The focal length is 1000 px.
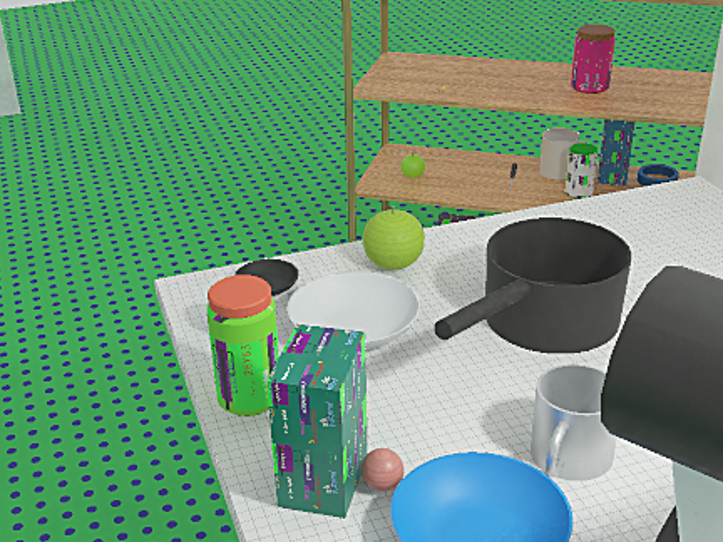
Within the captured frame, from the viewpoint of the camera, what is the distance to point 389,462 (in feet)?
3.214

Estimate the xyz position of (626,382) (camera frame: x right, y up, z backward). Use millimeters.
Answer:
(135, -57, -517)

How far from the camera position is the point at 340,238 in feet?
9.527

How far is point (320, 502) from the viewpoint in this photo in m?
0.964

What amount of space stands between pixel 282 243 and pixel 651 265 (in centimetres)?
163.4

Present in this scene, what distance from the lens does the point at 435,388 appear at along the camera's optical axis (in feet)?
3.758

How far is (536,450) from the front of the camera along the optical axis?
1.026 meters

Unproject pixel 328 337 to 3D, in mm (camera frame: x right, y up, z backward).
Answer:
(-31, -63, -961)

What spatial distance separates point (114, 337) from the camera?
248.5 cm

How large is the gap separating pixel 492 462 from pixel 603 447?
11.0cm

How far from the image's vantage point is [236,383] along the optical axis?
1078 mm

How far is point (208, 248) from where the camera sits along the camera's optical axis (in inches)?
112.97

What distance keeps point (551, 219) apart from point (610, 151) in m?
1.287

